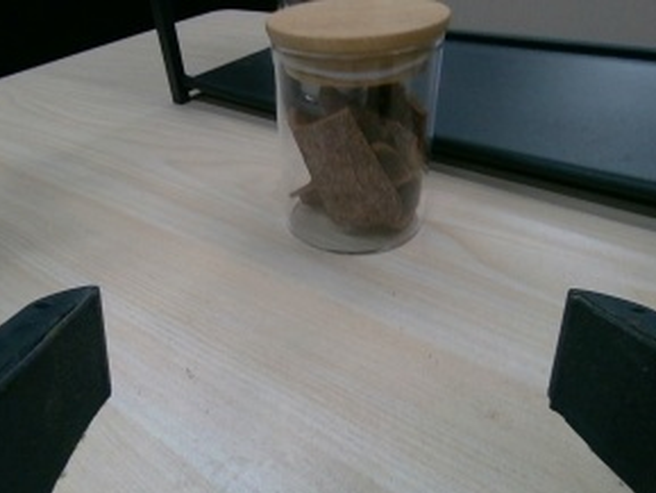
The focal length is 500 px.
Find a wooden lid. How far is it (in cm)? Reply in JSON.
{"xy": [337, 28], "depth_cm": 16.9}
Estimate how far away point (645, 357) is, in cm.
7.2
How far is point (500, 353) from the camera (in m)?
0.165
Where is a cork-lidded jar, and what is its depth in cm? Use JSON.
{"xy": [357, 48], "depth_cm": 16.0}
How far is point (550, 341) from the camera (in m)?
0.167
